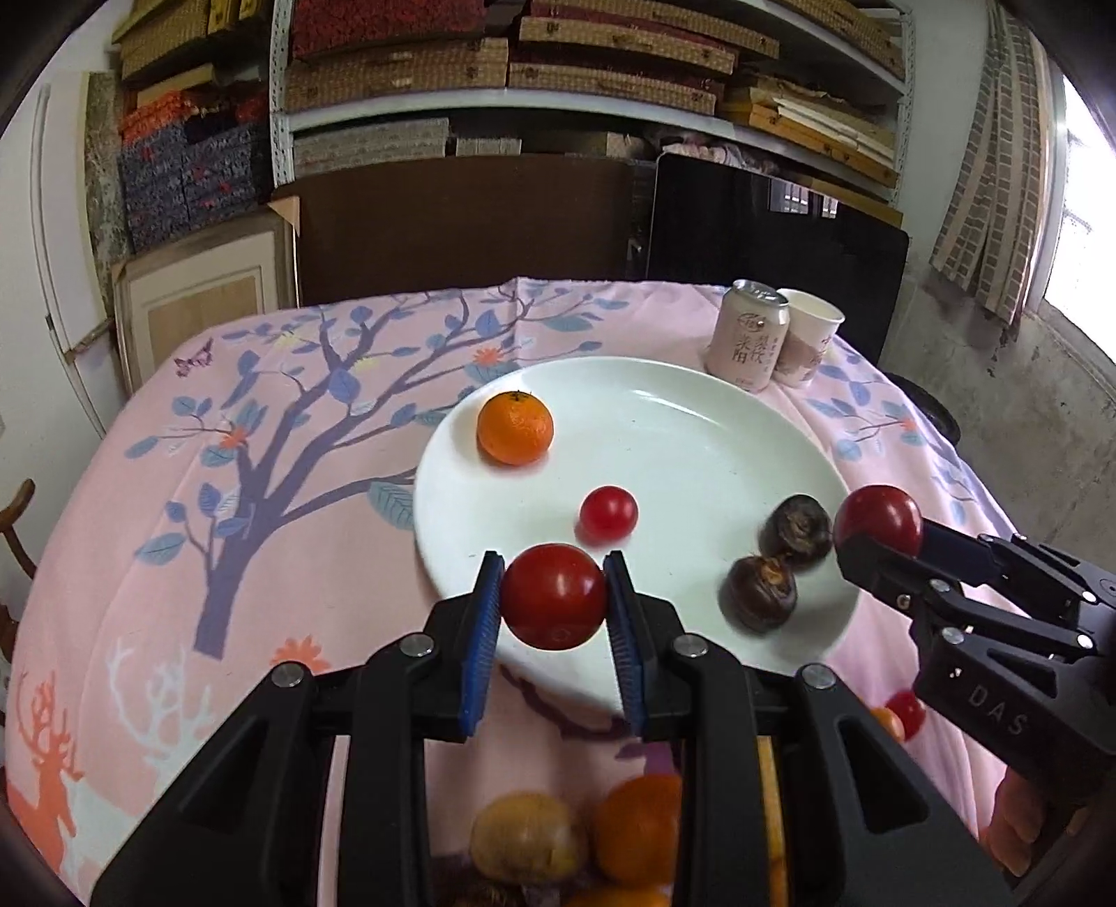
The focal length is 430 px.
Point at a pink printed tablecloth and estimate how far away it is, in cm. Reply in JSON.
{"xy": [210, 531], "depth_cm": 21.0}
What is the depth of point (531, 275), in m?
1.009
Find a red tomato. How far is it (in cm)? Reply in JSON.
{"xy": [553, 595], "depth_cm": 10.3}
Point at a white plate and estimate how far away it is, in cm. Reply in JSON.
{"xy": [698, 447], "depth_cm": 29.3}
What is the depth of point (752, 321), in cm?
32.2
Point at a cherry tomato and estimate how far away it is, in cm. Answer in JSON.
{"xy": [609, 513], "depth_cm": 21.3}
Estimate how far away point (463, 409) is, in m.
0.259
